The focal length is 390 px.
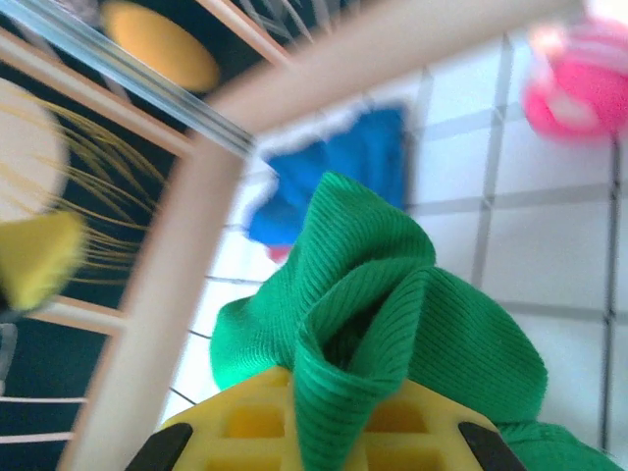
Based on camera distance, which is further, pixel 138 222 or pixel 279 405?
pixel 138 222

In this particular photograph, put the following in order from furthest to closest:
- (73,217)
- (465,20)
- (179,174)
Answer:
(179,174), (465,20), (73,217)

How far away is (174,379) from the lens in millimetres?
670

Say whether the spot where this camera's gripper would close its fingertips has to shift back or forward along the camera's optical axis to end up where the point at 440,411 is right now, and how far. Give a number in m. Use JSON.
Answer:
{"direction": "back", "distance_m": 0.027}

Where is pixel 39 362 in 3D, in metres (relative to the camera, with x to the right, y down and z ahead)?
(-0.423, 0.190, 0.592)

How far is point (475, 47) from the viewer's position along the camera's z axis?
1.485 feet

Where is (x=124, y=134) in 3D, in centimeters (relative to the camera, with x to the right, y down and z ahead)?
(-33.8, -18.7, 68.7)

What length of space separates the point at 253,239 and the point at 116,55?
424 mm

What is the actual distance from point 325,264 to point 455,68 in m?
0.459

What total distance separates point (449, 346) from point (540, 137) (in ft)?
1.049

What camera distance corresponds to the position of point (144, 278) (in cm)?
69.9

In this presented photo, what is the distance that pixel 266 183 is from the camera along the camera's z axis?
27.23 inches

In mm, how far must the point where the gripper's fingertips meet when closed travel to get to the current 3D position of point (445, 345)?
44

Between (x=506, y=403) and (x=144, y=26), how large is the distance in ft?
2.229

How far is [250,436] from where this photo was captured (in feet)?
0.236

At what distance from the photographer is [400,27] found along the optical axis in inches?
18.31

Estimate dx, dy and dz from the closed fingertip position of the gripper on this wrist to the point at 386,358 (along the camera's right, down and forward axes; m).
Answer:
(0.011, -0.013, -0.022)

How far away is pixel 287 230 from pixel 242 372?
36.4 cm

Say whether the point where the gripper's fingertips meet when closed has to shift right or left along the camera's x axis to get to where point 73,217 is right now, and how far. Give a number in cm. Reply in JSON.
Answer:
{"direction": "left", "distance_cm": 15.1}

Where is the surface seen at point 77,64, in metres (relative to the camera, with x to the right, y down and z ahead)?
(-0.394, -0.292, 0.638)

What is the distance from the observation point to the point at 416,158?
457 mm

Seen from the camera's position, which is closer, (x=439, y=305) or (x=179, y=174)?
(x=439, y=305)

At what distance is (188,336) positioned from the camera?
2.259 feet

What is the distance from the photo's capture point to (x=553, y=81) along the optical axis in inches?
11.41

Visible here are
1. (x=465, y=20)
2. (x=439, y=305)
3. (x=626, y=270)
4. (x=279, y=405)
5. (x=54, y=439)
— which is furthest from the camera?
(x=54, y=439)

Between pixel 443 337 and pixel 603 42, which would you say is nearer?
pixel 443 337

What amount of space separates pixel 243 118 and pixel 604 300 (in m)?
0.657
